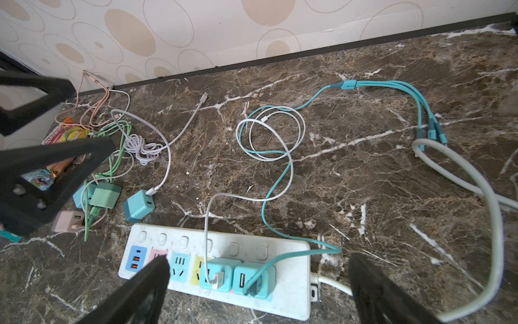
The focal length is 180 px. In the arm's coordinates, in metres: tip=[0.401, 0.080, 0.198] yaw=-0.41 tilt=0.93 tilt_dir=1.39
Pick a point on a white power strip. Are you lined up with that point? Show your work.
White power strip: pixel (291, 269)
Where the gripper would land, going straight down: (291, 254)
Offset right in the picture ≈ -0.003 m
Offset up in the picture ≈ -0.016 m
Picture right, in the arm's axes = (cos(yaw), sin(yaw)) = (cos(-0.41), sin(-0.41)) = (0.917, -0.399)
Picture up, in the arm's axes = (-sin(yaw), cos(yaw)) = (0.399, 0.917)
Move = offset right * picture right + offset up * picture up = -0.003 * (0.917, -0.399) + (-0.016) * (0.399, 0.917) = (-0.009, -0.013) m
New position = tip + move = (0.401, 0.080) + (-0.009, -0.013) = (0.392, 0.067) m
Length of the move = sqrt((-0.009)^2 + (-0.013)^2) = 0.016 m
Lined up (within 0.02 m)? 0.016 < 0.02, so yes
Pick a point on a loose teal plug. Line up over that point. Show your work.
Loose teal plug: pixel (138, 206)
Where the gripper would land, going straight down: (291, 254)
Offset right in the picture ≈ -0.275 m
Offset up in the picture ≈ 0.076 m
Picture right, in the arm's axes = (cos(yaw), sin(yaw)) = (cos(-0.41), sin(-0.41)) = (0.917, -0.399)
Picture up, in the arm's axes = (-sin(yaw), cos(yaw)) = (0.399, 0.917)
Move = offset right * picture right + offset up * picture up = -0.275 * (0.917, -0.399) + 0.076 * (0.399, 0.917) = (-0.222, 0.179) m
New position = tip + move = (0.401, 0.080) + (-0.222, 0.179) = (0.179, 0.259) m
Length of the move = sqrt((-0.222)^2 + 0.179^2) = 0.285 m
Lined up already (within 0.02 m)? 0.285 >= 0.02, so no
